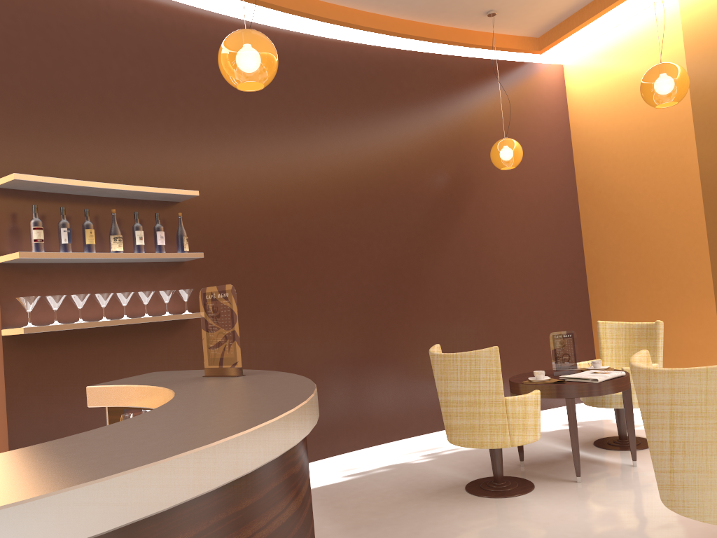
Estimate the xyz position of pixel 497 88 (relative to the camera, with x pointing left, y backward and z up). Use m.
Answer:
(-1.46, -6.53, 1.90)

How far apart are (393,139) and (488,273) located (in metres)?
1.66

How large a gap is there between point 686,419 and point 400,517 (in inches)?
78.8

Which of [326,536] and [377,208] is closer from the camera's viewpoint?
[326,536]

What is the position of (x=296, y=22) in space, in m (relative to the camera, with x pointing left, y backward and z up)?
(0.55, -5.47, 2.17)

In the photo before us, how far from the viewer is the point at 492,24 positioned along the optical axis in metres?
6.15

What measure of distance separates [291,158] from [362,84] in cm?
111

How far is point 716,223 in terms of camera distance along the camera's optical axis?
5288mm

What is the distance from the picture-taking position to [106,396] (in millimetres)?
2904

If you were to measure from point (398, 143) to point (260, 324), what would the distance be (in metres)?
2.24

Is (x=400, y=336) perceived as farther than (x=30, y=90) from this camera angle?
Yes

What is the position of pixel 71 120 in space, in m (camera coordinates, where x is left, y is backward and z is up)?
(1.87, -4.06, 0.97)

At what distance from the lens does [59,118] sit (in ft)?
13.1

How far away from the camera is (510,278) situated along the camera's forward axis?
639cm

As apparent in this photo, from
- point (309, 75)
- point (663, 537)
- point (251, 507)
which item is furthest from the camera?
point (309, 75)

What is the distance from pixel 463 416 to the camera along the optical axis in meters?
4.14

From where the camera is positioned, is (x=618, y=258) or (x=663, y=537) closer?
(x=663, y=537)

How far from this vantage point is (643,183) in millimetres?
5983

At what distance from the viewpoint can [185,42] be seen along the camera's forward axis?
477 cm

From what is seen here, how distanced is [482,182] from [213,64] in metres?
2.89

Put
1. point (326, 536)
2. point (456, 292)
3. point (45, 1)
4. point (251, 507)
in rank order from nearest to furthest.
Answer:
point (251, 507), point (326, 536), point (45, 1), point (456, 292)

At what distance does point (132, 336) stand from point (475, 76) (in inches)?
169

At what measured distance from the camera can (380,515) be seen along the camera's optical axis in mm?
4014
